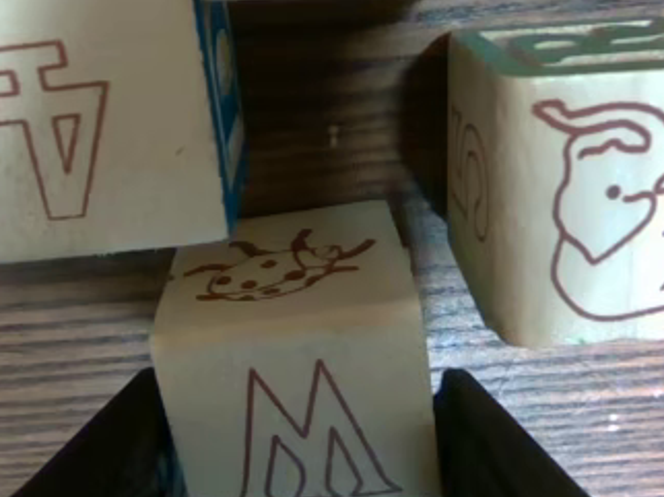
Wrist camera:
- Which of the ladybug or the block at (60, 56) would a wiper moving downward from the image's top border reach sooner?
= the block
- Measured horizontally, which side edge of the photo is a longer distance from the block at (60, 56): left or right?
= right
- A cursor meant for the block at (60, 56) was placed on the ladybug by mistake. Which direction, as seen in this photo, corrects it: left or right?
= left
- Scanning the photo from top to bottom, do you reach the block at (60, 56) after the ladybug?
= no
